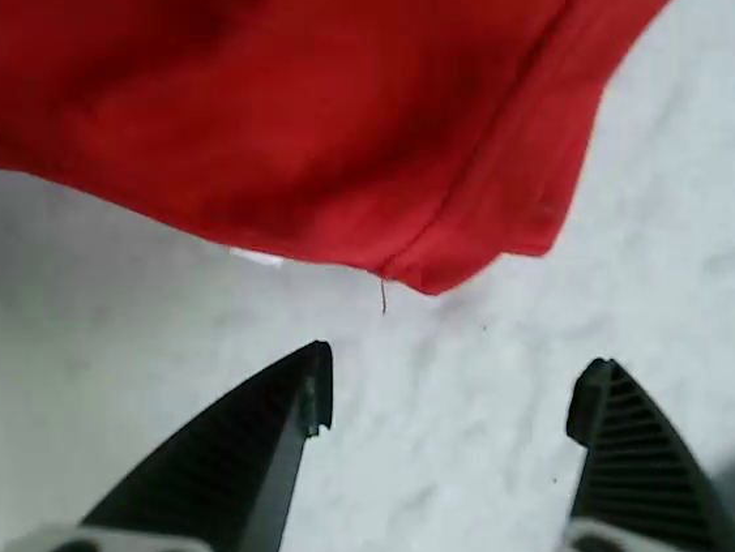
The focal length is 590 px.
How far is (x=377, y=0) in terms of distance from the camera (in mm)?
137

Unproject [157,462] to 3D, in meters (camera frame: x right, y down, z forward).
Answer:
(-0.033, 0.030, 0.093)

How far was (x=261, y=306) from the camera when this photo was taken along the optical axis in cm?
16.8

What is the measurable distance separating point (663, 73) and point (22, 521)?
239 millimetres

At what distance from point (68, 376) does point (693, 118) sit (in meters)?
0.19

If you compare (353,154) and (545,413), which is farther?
(545,413)

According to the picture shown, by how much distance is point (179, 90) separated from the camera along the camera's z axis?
0.466ft

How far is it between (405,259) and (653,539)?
0.308 feet

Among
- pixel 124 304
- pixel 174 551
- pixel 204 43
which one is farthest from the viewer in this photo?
pixel 124 304

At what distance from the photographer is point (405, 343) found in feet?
0.56

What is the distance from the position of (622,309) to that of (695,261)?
23mm

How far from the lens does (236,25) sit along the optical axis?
0.14 meters

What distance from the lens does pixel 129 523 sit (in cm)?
8.1

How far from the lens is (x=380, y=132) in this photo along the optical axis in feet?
0.48

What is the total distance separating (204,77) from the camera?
5.56 inches

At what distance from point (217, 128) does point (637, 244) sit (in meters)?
0.11

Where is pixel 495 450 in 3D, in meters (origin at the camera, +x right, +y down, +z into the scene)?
(0.041, 0.056, 0.187)

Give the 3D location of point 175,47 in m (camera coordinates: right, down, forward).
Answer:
(-0.045, -0.053, 0.139)

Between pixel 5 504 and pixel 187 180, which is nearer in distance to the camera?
pixel 187 180

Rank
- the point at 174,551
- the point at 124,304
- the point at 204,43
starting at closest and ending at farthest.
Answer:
the point at 174,551 → the point at 204,43 → the point at 124,304

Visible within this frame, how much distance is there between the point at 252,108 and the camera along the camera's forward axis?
14.5cm

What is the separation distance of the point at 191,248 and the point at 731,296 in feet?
0.49

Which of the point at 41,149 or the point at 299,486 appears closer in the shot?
the point at 41,149
